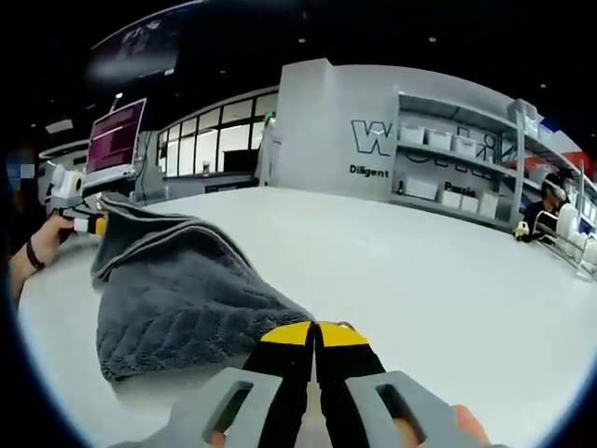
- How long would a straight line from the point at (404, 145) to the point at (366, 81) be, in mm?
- 1278 millimetres
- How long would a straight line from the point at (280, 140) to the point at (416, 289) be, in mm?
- 2883 millimetres
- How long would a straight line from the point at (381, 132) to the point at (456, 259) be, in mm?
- 2480 millimetres
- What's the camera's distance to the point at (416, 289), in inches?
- 8.3 inches
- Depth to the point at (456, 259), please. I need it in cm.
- 30.8 centimetres
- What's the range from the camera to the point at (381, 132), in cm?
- 224.9 centimetres
